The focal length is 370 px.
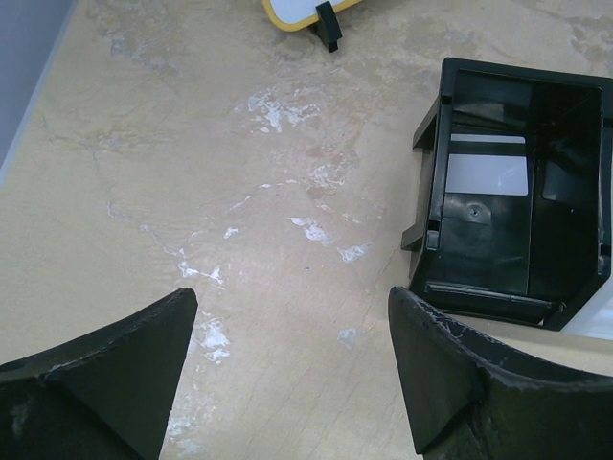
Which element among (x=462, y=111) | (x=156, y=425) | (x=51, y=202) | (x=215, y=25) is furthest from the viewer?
(x=215, y=25)

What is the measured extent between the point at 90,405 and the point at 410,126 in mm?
323

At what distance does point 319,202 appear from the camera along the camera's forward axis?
328 millimetres

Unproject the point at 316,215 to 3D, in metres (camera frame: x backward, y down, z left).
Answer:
(-0.326, -0.016, -0.005)

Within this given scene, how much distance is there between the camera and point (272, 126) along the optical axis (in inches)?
13.40

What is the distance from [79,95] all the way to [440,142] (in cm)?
33.1

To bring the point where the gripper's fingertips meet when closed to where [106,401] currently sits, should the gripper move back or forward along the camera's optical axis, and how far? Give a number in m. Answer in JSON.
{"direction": "back", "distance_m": 0.067}

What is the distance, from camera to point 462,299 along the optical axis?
273mm

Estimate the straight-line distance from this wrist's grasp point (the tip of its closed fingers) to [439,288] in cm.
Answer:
16.0

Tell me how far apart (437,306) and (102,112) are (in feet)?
1.122

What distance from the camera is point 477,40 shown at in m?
0.350

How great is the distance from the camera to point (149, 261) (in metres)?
0.322

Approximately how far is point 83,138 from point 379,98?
27.7 cm

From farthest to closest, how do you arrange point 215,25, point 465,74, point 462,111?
point 215,25
point 462,111
point 465,74

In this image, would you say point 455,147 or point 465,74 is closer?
point 465,74

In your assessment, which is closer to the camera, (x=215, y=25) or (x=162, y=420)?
(x=162, y=420)

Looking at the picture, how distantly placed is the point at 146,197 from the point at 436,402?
0.307 m

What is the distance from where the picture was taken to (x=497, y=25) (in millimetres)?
352

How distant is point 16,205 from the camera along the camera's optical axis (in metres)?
0.333

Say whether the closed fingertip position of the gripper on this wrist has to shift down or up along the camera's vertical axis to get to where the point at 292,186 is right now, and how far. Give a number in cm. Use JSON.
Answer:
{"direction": "up", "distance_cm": 6.6}

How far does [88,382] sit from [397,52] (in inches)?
14.34

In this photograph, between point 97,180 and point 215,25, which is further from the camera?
point 215,25

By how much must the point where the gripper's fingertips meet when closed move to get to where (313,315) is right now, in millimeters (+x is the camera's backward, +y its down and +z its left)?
(-163, 44, -10)

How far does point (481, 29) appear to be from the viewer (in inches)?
13.86

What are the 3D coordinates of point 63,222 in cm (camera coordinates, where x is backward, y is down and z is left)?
(-32.9, -0.9, 22.1)

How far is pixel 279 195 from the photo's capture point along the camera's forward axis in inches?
12.97

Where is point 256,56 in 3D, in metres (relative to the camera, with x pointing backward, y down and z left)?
(-0.353, -0.169, 0.052)
